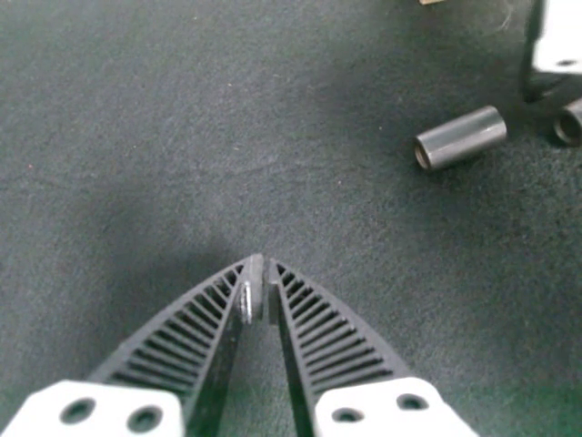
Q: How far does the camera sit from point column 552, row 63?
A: 5.4 in
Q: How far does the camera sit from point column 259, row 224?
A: 7.5 in
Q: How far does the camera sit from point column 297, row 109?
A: 8.4 in
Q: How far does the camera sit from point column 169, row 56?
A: 9.8 in
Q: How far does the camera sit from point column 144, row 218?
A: 8.2 in
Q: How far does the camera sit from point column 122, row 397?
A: 2.8 in
